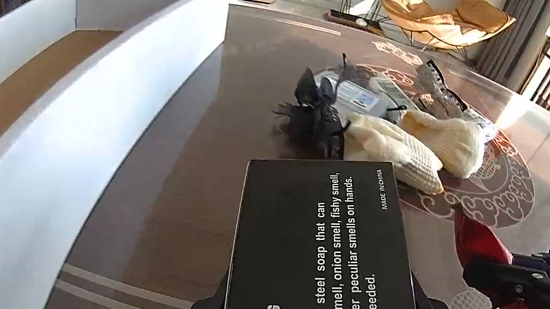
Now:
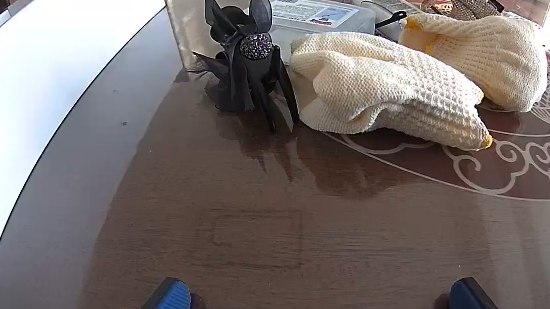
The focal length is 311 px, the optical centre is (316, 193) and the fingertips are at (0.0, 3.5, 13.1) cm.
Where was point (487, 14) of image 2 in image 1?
[454, 114]
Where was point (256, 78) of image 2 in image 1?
[329, 133]
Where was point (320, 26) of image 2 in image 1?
[359, 107]
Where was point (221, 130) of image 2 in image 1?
[281, 153]
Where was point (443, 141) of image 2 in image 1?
[417, 186]
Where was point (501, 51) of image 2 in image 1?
[457, 142]
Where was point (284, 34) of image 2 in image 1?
[341, 108]
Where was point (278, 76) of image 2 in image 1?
[338, 134]
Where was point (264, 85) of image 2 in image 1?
[331, 137]
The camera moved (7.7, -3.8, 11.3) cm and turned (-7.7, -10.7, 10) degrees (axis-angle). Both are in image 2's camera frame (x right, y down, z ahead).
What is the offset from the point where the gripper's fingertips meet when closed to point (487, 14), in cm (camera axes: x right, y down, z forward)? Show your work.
Same point in image 1: (454, 114)
Lens distortion: too large to triangulate
Depth ≈ 19.7 cm
Right of the camera ≈ 14.1 cm
Down from the camera ≈ -14.8 cm
From the fingertips = (right, down, depth) − fingertips = (14.1, -14.8, 19.7) − (0.0, 3.5, 13.1) = (14.1, -18.3, 6.6) cm
Between the fingers? no
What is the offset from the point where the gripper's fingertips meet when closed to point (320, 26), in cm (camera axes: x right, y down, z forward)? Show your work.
Same point in image 1: (359, 107)
Lens distortion: large, but it has little effect on this depth
Corrected for the turn = (359, 107) rotated by (7.7, 10.7, -10) degrees = (403, 43)
Shift in x = 403 − 320 = 83 px
Pixels from centre = 403 − 316 = 87 px
Depth = (focal length × move right − pixels from centre × move ahead) / shift = (311 × 7.7 − 87 × 11.3) / 83 = (2394.7 − 983.1) / 83 = 1411.6 / 83 = 17.0 cm
Right of the camera ≈ 0.2 cm
Down from the camera ≈ -10.2 cm
From the fingertips = (right, down, depth) − fingertips = (0.2, -10.2, 17.0) − (0.0, 3.5, 13.1) = (0.2, -13.7, 3.9) cm
Between the fingers? no
